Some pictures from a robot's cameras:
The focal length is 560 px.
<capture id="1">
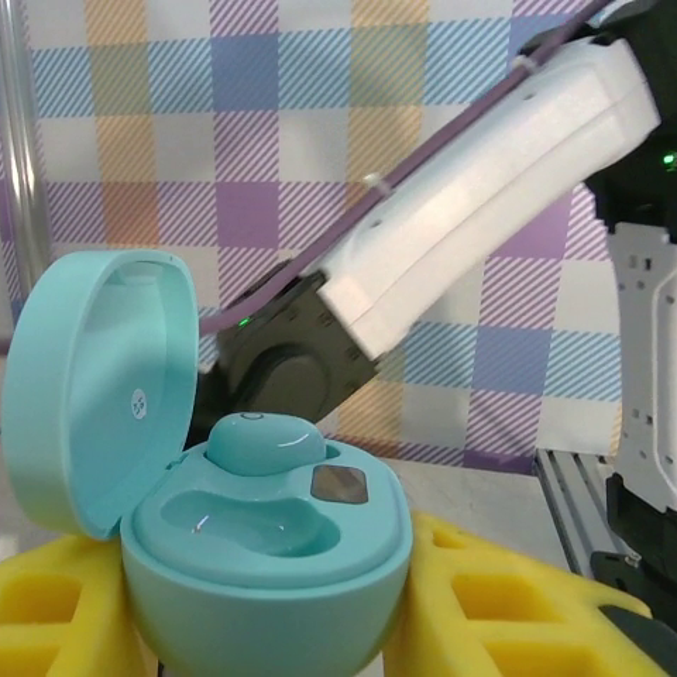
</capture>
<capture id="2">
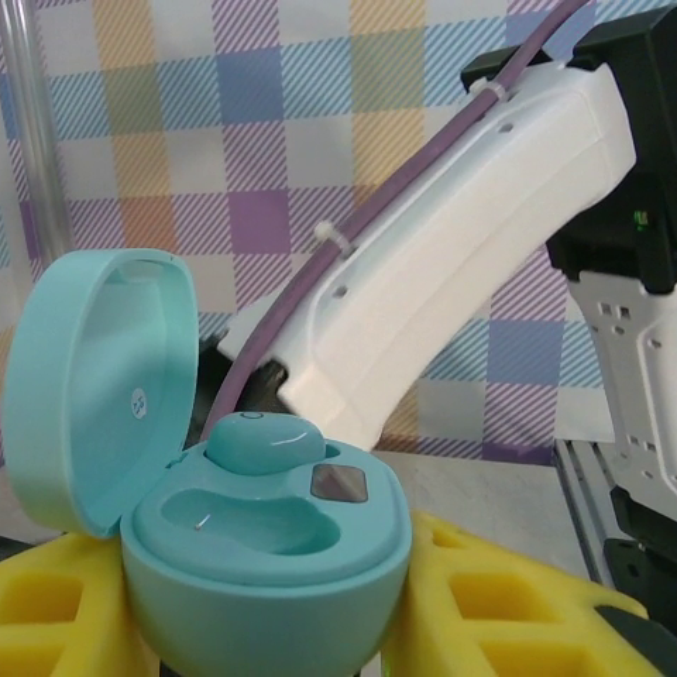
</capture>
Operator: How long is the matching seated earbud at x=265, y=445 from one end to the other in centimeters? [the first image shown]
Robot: Somewhere around 2.0 centimetres.
